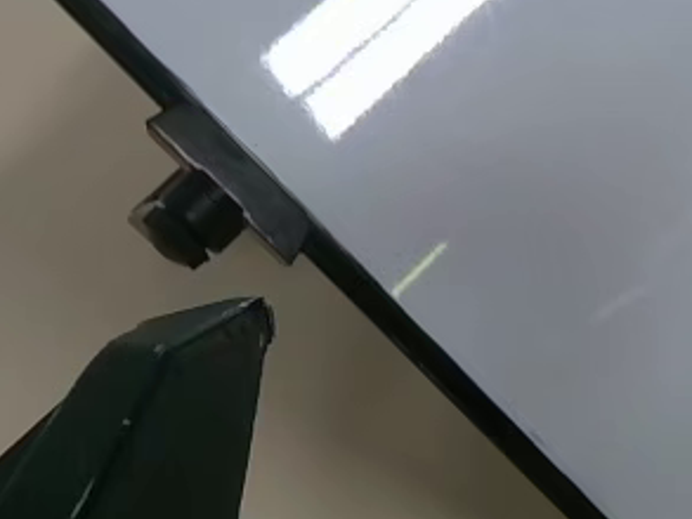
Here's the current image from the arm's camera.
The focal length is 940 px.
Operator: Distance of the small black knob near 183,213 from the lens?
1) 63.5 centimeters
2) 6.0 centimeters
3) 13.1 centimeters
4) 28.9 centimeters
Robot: 3) 13.1 centimeters
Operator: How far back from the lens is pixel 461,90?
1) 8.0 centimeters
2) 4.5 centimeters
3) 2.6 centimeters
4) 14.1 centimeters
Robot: 4) 14.1 centimeters
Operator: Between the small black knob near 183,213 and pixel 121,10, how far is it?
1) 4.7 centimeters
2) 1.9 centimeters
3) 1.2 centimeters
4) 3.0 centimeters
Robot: 4) 3.0 centimeters
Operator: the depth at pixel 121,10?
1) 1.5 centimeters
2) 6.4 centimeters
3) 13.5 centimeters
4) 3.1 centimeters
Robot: 3) 13.5 centimeters
